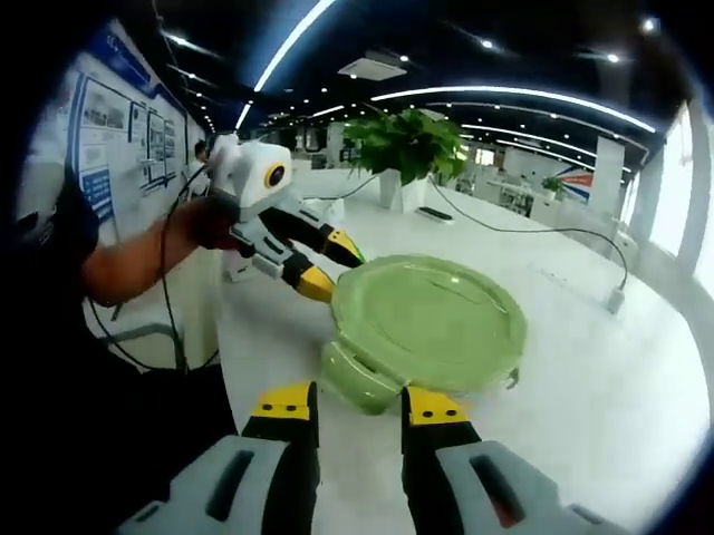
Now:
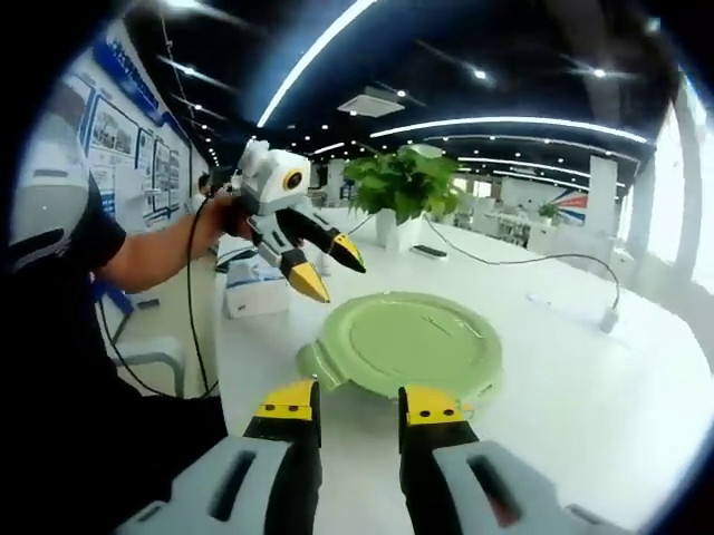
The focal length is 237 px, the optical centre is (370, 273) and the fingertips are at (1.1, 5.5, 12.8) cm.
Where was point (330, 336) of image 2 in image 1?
[341, 305]
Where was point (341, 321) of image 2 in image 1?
[354, 285]
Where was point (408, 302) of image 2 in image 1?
[425, 267]
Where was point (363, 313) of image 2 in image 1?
[378, 279]
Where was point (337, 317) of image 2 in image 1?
[349, 283]
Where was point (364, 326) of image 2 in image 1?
[379, 292]
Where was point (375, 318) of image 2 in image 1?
[392, 283]
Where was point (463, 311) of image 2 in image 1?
[483, 281]
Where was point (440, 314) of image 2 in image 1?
[459, 282]
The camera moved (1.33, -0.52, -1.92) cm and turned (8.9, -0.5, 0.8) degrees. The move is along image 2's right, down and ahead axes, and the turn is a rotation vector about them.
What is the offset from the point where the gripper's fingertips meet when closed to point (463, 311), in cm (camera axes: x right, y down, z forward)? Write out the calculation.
Match in image 1: (483, 281)
Lens distortion: too large to triangulate
Estimated depth ≈ 23.7 cm
Right of the camera ≈ 9.9 cm
Down from the camera ≈ 4.0 cm
Offset = (right, down, depth) - fingertips = (9.9, 4.0, 23.7) - (1.1, 5.5, 12.8) = (8.8, -1.5, 10.9) cm
Is that point where the fingertips would close? no
